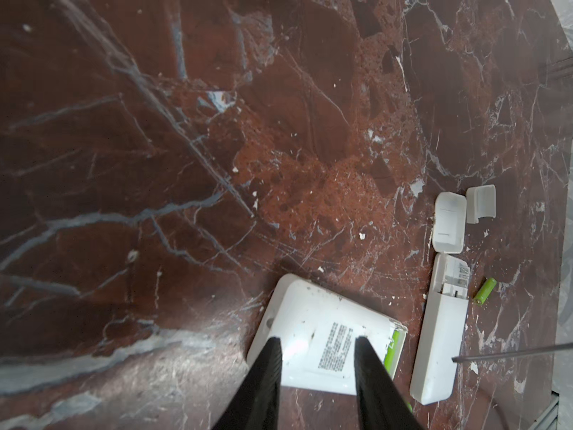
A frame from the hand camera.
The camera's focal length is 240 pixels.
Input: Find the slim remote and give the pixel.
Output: (438, 335)
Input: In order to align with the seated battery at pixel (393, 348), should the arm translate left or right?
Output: right
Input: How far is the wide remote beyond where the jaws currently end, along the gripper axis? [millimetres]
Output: 34
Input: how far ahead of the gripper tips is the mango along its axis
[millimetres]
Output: no mango in view
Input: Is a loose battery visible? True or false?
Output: true
